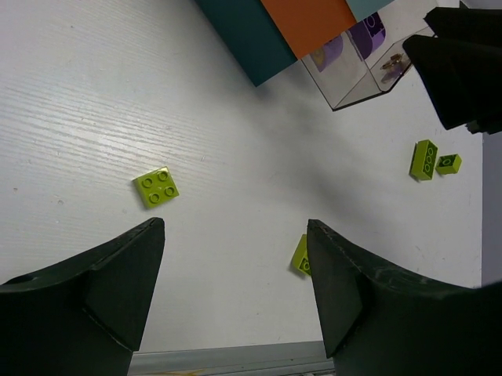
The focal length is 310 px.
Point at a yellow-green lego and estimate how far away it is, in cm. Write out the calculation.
Position in the image: (158, 187)
Opposite edges: (139, 195), (173, 179)
Size in pixels = sqrt((173 - 139)^2 + (195 - 179)^2) = 38 px
Real size ≈ 3.5 cm
Distance = focal length * real size / size in pixels = 310 * 3.5 / 38 = 28.6 cm
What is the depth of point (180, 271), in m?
0.32
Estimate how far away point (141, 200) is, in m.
0.30
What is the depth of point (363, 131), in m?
0.48
